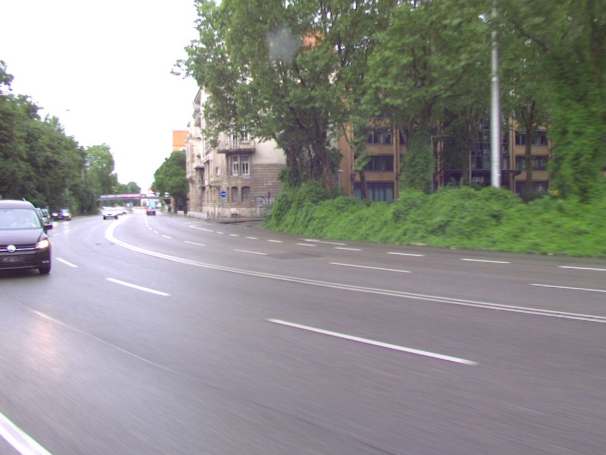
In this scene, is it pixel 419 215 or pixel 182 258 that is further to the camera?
pixel 419 215

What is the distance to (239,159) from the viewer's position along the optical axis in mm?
57647

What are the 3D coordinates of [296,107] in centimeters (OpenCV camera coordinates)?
(-32, -682, 2916)

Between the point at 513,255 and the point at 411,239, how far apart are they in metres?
5.18

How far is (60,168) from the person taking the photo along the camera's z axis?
8070cm

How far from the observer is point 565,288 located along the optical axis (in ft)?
31.2

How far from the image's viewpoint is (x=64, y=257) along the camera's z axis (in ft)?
58.0

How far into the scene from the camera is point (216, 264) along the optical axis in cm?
1493

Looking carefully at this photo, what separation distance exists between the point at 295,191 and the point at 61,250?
72.3ft

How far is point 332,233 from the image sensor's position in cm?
2744

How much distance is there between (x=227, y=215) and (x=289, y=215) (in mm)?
26510

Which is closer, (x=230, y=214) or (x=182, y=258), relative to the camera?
(x=182, y=258)

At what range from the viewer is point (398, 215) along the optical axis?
77.8 ft

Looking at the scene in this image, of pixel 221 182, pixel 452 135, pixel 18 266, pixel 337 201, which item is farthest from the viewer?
pixel 221 182

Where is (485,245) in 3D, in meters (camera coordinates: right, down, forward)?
(7.08, 0.67, 19.31)

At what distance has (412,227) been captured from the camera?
895 inches

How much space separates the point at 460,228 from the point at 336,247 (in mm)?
5210

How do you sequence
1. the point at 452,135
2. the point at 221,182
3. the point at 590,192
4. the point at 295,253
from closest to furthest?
1. the point at 295,253
2. the point at 590,192
3. the point at 452,135
4. the point at 221,182

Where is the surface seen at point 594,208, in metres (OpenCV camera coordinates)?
(10.92, -0.68, 18.50)

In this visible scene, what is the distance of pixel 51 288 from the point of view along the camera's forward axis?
408 inches

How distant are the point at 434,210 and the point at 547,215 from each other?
5.31 m

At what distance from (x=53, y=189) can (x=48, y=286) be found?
65.1 metres
